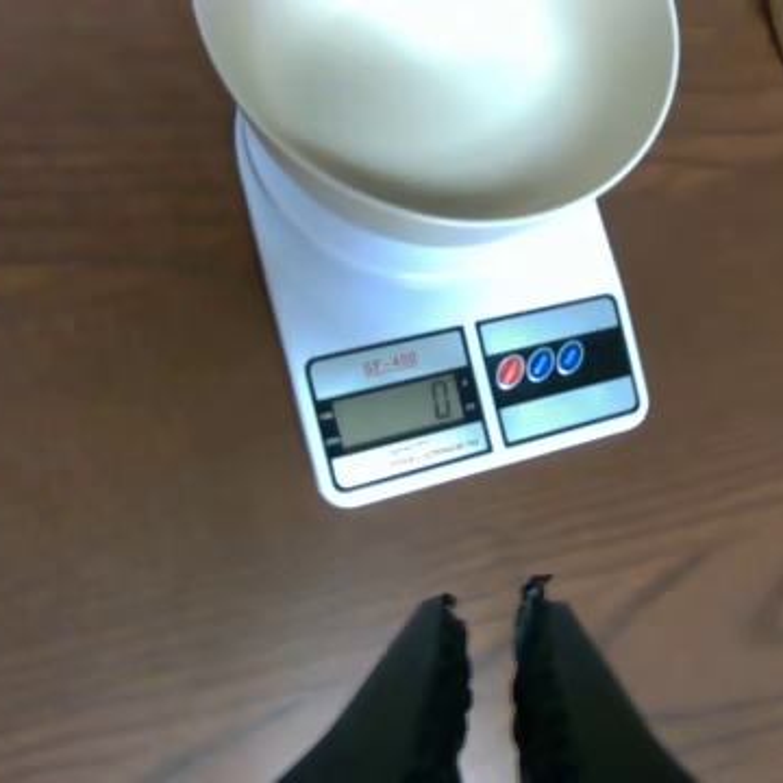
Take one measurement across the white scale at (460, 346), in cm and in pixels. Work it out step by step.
Physical size ≈ 15.1 cm
Opposite edges: (276, 317), (606, 236)
Apparent size = √((606 − 276)² + (317 − 236)²) = 340 px
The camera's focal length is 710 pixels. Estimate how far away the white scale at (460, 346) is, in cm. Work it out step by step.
Distance from the camera = focal length × physical size / apparent size = 710 × 15.1 / 340 = 31.5 cm
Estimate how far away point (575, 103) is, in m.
0.303
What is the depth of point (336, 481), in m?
0.283
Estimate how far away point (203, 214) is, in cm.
30.3
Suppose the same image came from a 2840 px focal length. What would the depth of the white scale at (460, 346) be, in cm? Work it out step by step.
Distance from the camera = focal length × physical size / apparent size = 2840 × 15.1 / 340 = 126.1 cm
